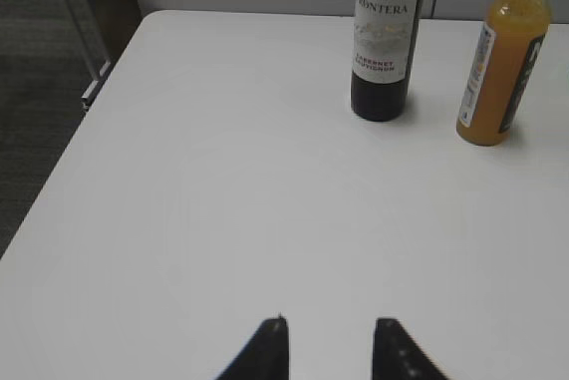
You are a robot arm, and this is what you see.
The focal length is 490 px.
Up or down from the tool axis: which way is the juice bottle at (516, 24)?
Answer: Up
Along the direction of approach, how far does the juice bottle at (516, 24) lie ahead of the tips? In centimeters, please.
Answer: 31.3 centimeters
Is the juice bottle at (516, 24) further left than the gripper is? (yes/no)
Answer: No
